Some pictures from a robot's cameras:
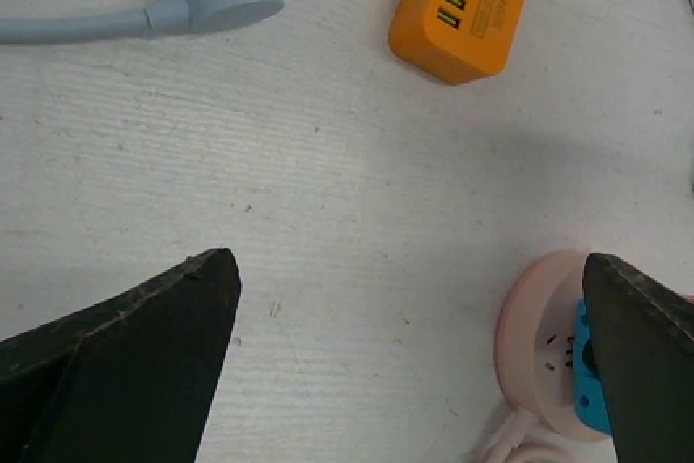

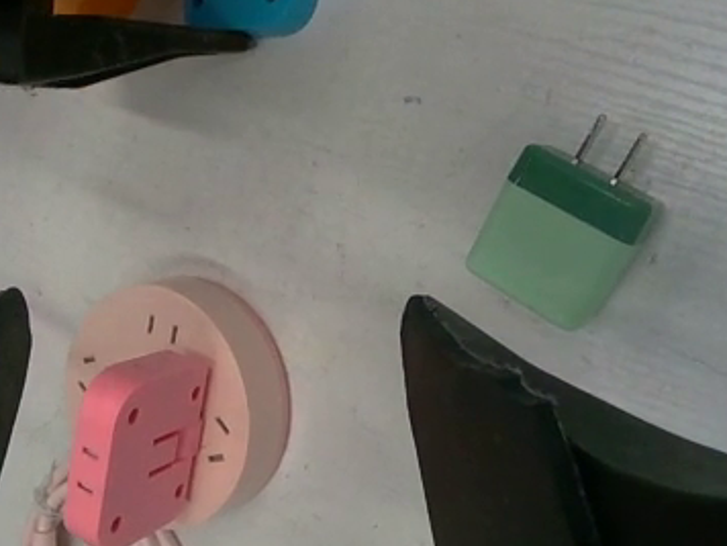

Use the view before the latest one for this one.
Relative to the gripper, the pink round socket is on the right.
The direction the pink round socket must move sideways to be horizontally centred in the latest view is right.
